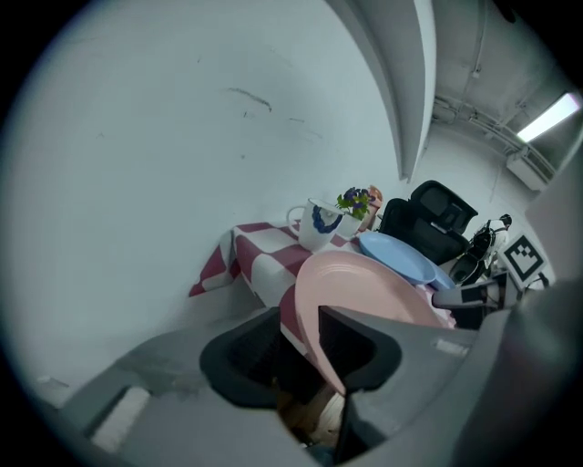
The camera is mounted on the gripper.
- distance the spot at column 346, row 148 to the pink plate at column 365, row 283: 0.426 metres
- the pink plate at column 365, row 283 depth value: 0.194 metres
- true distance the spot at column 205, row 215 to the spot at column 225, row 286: 0.167 metres
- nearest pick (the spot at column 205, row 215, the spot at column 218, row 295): The spot at column 205, row 215
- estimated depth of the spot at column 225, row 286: 0.282 metres
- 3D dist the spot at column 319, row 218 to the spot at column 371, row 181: 0.729 metres
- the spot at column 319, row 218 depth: 0.233 metres
